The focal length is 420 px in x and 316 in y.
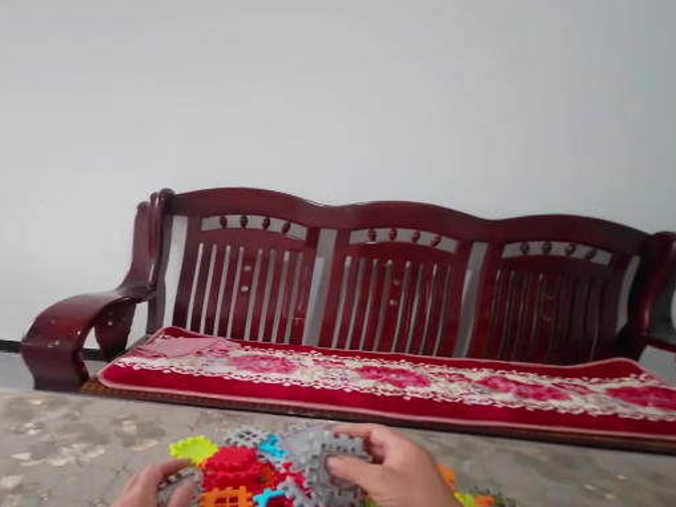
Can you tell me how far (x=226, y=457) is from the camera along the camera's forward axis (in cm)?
42.9

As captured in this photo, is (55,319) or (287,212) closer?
(55,319)

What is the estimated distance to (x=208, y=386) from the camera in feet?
2.863

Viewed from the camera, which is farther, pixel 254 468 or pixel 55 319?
pixel 55 319

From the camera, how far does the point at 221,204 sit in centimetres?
137.3

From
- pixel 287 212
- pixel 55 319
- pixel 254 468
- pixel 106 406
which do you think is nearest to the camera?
pixel 254 468

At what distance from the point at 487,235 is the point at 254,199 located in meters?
0.782

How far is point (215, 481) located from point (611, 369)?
4.849 feet

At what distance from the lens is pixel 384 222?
1475mm

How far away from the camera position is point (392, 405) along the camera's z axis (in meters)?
0.901

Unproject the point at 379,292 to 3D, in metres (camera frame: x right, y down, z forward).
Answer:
(0.135, 0.178, 1.438)

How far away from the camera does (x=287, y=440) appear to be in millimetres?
354

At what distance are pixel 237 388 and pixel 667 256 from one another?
141.9 centimetres

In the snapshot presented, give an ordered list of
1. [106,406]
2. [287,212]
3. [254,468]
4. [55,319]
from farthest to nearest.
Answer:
[287,212]
[55,319]
[106,406]
[254,468]

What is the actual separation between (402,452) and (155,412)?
40.7 cm

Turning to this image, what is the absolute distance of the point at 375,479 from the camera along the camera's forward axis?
296mm

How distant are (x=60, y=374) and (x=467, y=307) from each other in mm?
1253

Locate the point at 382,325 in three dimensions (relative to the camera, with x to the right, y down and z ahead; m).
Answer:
(0.148, 0.325, 1.417)

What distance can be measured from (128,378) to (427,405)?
69.0cm

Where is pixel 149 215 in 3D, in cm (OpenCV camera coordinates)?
(-60.1, -15.9, 130.8)

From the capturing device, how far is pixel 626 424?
1.002 m

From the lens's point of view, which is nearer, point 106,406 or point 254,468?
point 254,468

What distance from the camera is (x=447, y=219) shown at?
1.506 metres
